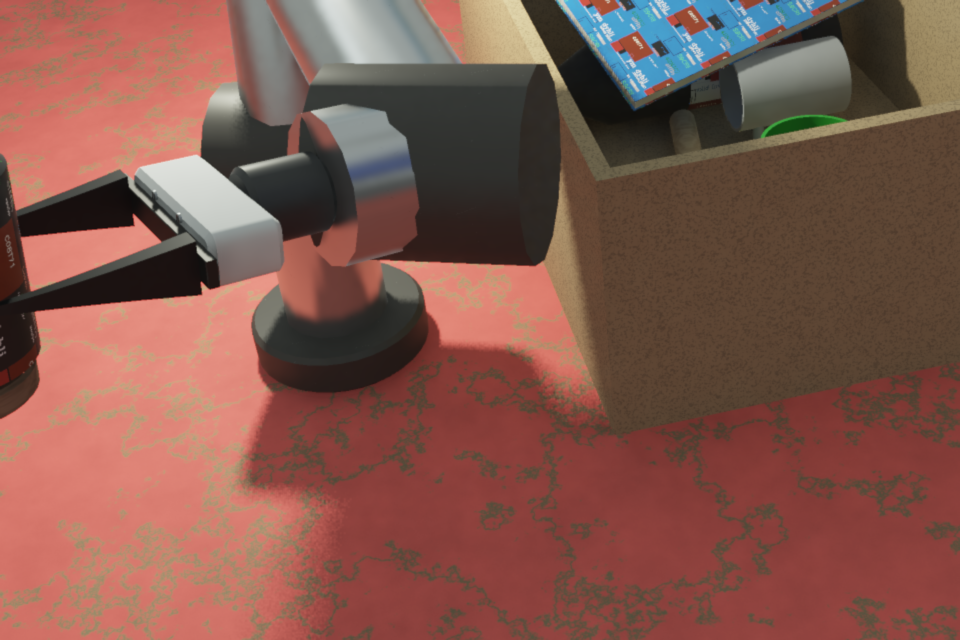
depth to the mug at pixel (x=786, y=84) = 49.8 inches
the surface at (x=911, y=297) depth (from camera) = 39.7 inches
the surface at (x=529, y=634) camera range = 35.0 inches
